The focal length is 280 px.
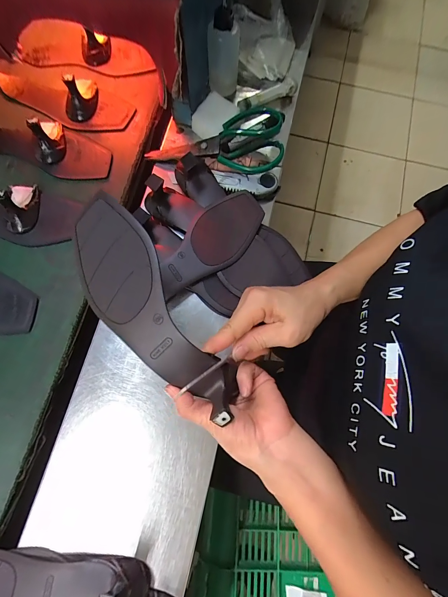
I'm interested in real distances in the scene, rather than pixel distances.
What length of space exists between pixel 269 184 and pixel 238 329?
263 mm

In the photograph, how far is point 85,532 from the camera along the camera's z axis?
0.334 m

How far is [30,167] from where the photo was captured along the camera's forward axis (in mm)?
460

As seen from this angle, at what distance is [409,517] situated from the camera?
0.592 ft

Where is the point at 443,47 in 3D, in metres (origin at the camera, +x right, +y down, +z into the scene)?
(1.399, -1.595, 1.791)

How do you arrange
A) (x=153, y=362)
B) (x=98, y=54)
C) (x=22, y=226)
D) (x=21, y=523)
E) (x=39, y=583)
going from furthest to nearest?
(x=98, y=54), (x=22, y=226), (x=21, y=523), (x=39, y=583), (x=153, y=362)

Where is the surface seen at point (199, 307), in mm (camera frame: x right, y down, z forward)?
(-34, 13, 394)

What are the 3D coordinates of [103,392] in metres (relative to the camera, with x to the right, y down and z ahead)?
(-0.160, 0.125, 0.373)

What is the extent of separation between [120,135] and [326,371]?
0.495 meters

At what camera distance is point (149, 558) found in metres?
0.326

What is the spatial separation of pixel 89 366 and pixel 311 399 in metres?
0.294

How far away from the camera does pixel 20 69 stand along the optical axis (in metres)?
0.510

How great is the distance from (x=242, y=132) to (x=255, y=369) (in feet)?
1.167

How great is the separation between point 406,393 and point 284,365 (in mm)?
178

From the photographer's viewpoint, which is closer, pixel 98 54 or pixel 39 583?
pixel 39 583

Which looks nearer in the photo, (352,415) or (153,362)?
(352,415)

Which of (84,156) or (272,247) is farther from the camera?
(84,156)

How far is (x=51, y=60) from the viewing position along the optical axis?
518mm

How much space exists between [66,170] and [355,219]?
1.286 meters

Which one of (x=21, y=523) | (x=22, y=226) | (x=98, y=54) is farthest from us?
(x=98, y=54)

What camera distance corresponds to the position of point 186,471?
347 millimetres

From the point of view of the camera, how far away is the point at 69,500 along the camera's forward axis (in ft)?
1.125

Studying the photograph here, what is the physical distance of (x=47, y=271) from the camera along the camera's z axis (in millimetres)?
420
